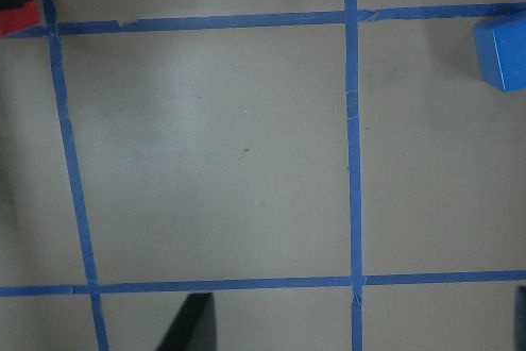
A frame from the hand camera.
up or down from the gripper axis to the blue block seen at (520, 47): up
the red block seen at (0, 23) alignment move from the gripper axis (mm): left by 245, up by 106
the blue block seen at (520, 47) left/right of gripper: right
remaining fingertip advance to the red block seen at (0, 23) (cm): 20.5
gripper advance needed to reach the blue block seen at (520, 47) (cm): 20.5
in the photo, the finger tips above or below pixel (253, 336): above
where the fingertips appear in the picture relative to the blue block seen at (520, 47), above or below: below
